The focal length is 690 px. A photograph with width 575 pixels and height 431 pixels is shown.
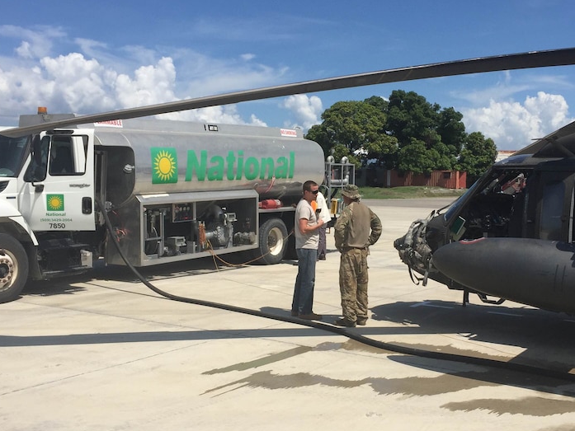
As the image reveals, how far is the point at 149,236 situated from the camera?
38.7 ft

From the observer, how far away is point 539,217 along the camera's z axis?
7.19 metres

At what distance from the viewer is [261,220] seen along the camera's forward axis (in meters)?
14.2

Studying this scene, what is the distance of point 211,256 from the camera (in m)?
14.0

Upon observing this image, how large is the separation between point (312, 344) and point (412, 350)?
1127 mm

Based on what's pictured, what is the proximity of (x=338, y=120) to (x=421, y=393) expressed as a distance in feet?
163

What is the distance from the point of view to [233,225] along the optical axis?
13648mm

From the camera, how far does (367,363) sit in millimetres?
6794

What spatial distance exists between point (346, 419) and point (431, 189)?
4966 centimetres

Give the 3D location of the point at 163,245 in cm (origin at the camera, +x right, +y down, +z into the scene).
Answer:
(-211, 51, 1196)

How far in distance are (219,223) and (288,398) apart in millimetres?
7667

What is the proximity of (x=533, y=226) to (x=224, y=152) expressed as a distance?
691 centimetres

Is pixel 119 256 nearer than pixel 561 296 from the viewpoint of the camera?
No

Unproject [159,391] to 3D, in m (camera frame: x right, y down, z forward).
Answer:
(-1.10, 1.52, 5.99)

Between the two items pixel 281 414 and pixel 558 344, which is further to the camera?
pixel 558 344

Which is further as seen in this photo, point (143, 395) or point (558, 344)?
point (558, 344)

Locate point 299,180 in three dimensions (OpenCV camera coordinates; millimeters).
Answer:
(274, -742, 14835)

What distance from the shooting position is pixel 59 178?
10722mm

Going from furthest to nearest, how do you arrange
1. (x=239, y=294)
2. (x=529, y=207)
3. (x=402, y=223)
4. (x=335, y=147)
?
(x=335, y=147)
(x=402, y=223)
(x=239, y=294)
(x=529, y=207)

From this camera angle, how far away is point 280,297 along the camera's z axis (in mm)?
10489

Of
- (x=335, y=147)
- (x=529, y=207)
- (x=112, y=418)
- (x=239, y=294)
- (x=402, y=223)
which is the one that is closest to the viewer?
(x=112, y=418)

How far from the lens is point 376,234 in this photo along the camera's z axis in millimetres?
8506

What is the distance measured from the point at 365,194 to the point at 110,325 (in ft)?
138
